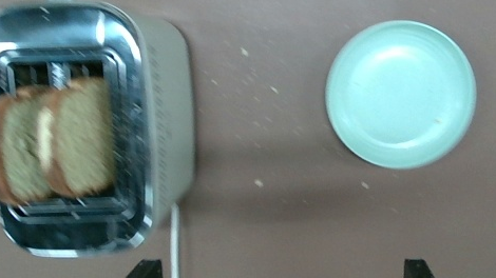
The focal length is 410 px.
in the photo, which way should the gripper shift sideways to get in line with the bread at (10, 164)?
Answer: Left.
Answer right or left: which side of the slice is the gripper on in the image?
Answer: Right.
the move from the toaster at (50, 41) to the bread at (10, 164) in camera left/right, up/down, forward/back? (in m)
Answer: Left: 0.023 metres, down: 0.111 metres and back: 0.020 metres.
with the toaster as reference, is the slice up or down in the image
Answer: Down.
